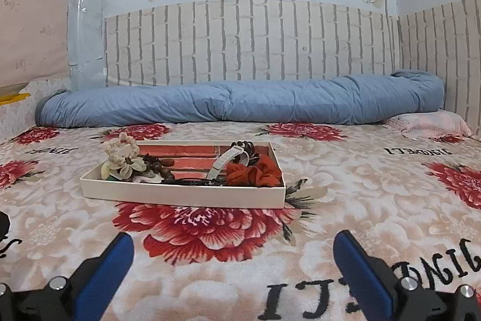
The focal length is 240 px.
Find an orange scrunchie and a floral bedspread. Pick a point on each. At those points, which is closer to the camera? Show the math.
Orange scrunchie: pixel (265, 173), depth ≈ 36.3 cm
Floral bedspread: pixel (232, 312), depth ≈ 17.4 cm
Compare the depths: 17.4 < 36.3
Answer: floral bedspread
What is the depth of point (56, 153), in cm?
59.8
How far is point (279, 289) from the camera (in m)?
0.20
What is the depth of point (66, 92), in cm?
105.5
